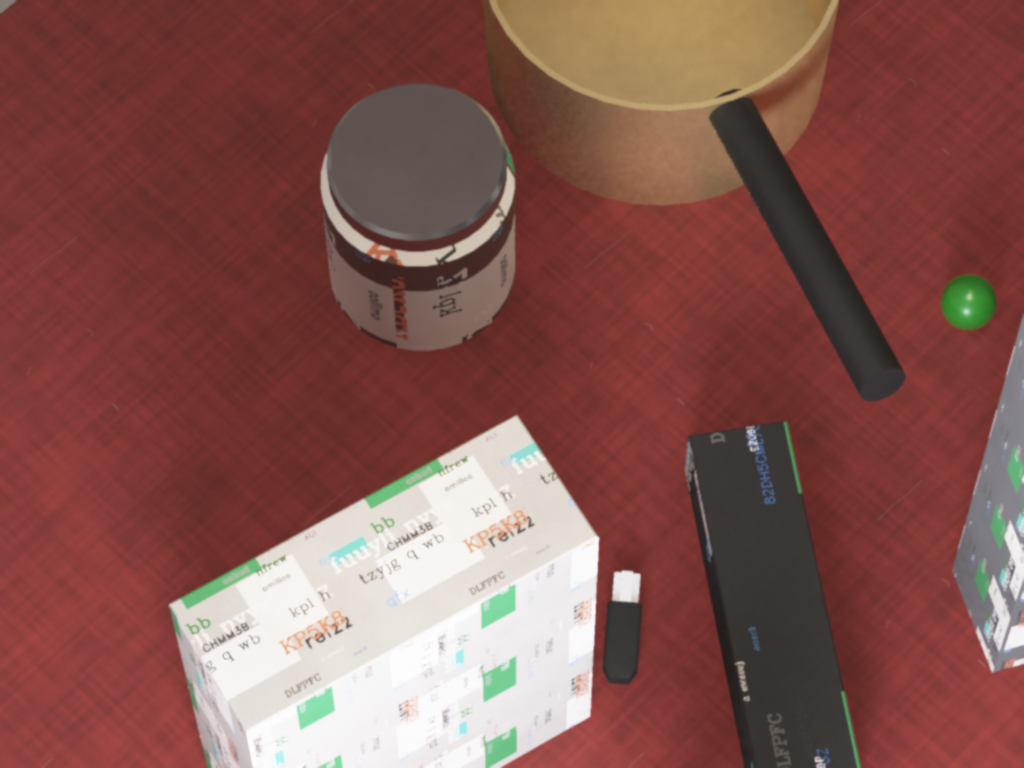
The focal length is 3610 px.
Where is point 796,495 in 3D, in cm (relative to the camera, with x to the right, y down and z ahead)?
(12.8, 5.0, 162.0)

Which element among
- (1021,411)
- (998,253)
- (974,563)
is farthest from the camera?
(998,253)

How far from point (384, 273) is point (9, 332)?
7.75 inches

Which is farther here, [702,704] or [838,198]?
[838,198]

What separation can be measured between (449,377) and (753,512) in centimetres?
16.8

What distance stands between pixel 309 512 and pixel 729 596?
203mm

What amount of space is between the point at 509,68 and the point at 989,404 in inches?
10.78

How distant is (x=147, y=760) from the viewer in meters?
1.61

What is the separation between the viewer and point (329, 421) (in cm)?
168.2

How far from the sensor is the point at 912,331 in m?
1.70

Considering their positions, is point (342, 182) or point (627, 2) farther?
point (627, 2)

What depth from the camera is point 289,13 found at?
177.7 centimetres

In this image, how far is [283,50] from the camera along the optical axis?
1768 mm

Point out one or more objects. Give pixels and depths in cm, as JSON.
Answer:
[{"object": "box", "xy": [405, 624], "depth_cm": 141.7}, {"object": "jar", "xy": [419, 216], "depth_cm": 160.2}]

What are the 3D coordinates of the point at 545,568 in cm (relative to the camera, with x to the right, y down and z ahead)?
(1.3, 7.3, 143.0)

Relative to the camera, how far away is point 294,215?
172.9cm

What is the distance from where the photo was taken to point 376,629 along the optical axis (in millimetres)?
1416

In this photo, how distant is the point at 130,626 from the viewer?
1.64 metres
